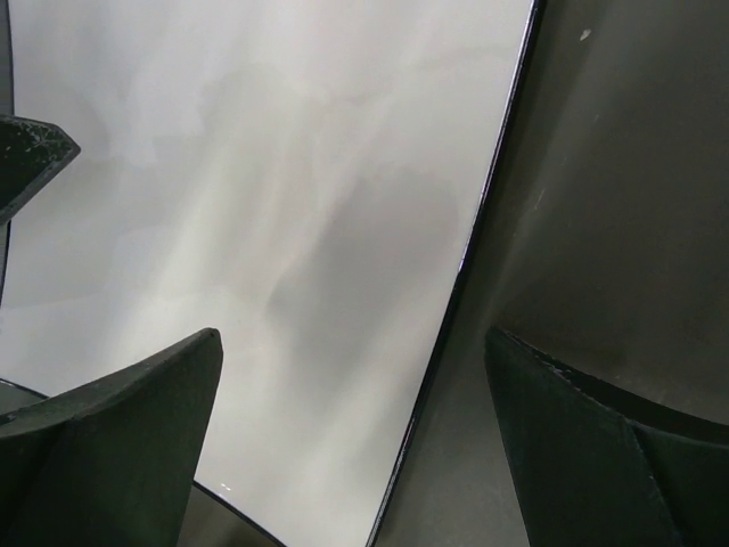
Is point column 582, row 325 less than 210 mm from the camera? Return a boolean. True
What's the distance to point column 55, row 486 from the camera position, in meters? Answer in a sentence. The distance between the lens and point column 55, row 486 is 0.067 m.
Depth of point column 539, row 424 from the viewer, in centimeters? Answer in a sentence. From the lens, point column 539, row 424 is about 10.6 cm away.
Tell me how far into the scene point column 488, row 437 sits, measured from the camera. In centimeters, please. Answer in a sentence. The distance between the lens and point column 488, row 437 is 15.6 cm.
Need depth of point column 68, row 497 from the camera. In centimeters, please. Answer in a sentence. Measured from the camera, point column 68, row 497 is 7.0 cm away.
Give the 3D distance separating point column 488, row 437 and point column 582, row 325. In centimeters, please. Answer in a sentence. Going straight from point column 488, row 437 to point column 582, row 325 covers 5.1 cm.
